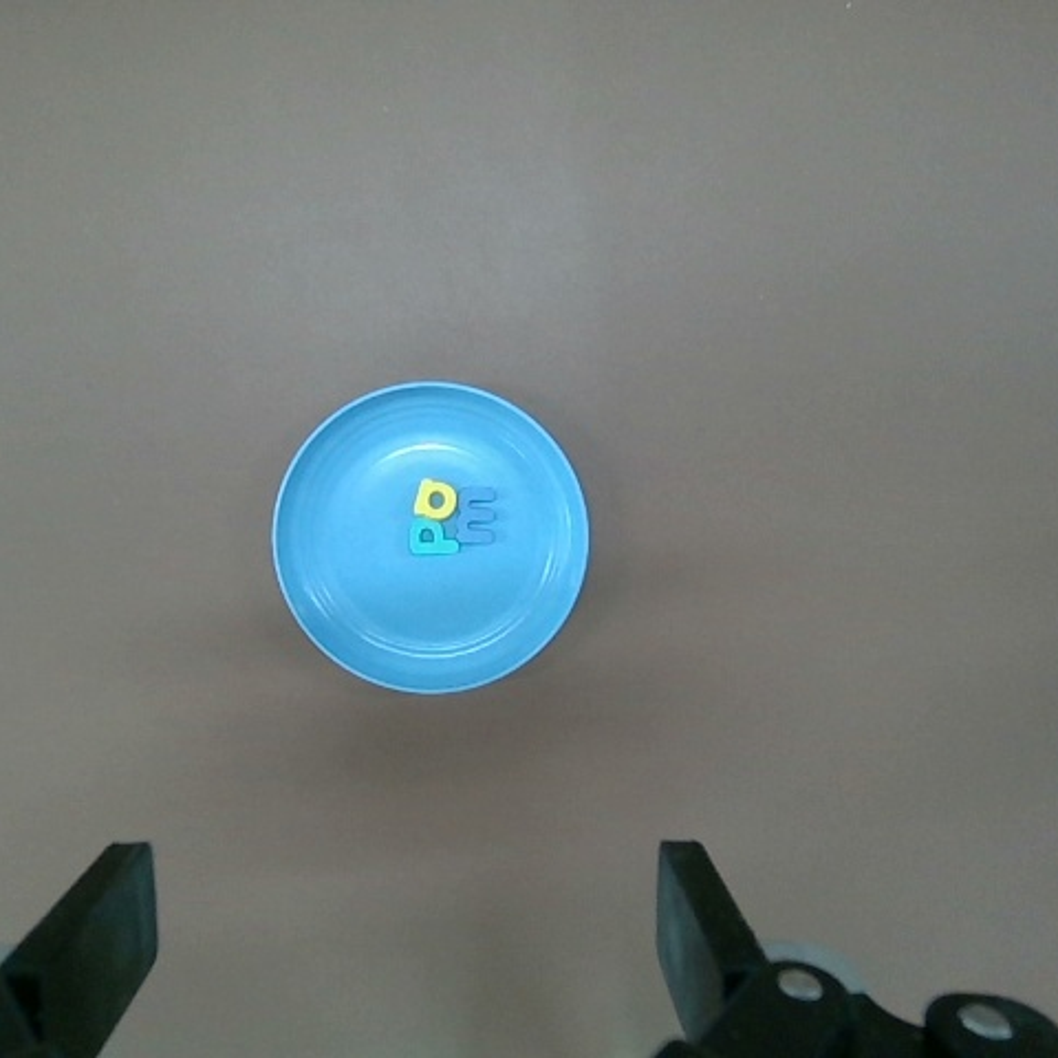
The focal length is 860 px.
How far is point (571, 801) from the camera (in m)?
0.59
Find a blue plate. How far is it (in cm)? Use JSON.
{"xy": [428, 541], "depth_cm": 54.9}
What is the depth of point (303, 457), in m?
0.52
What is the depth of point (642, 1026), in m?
0.62
